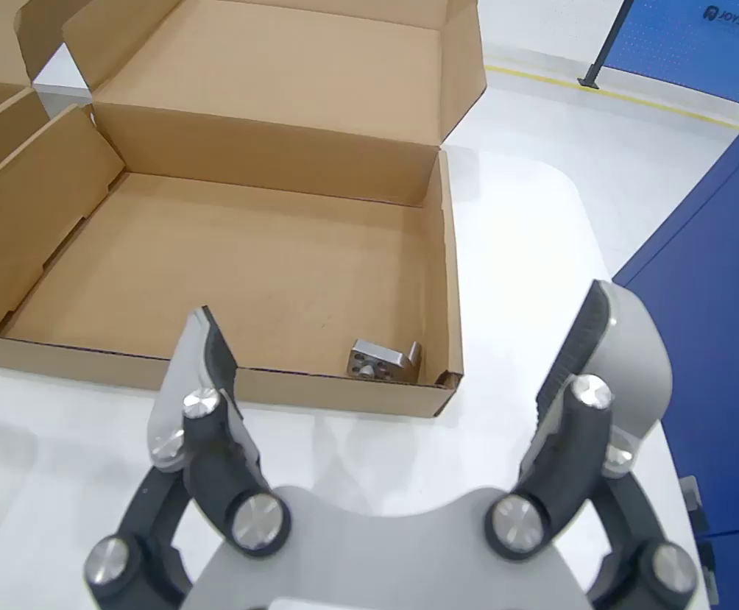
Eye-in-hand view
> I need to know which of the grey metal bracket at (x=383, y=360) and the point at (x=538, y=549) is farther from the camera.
The grey metal bracket at (x=383, y=360).
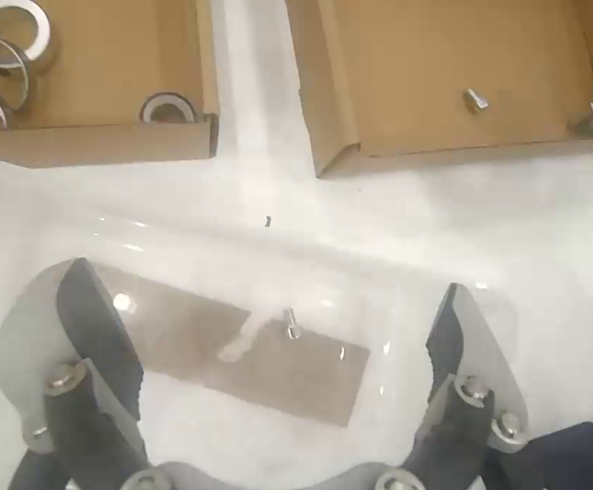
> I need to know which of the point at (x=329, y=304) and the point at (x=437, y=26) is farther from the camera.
The point at (x=437, y=26).
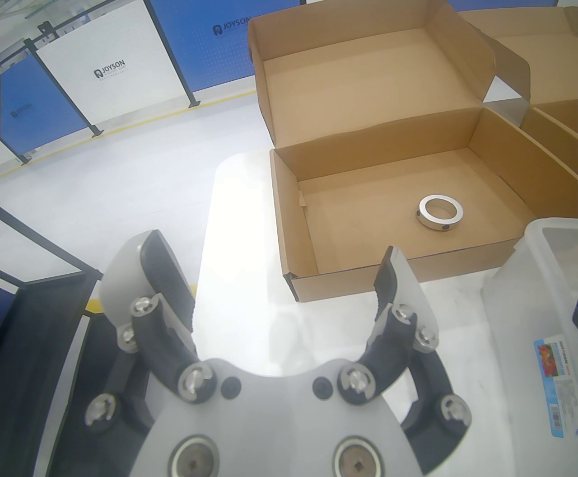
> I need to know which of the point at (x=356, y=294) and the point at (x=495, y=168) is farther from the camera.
The point at (x=495, y=168).
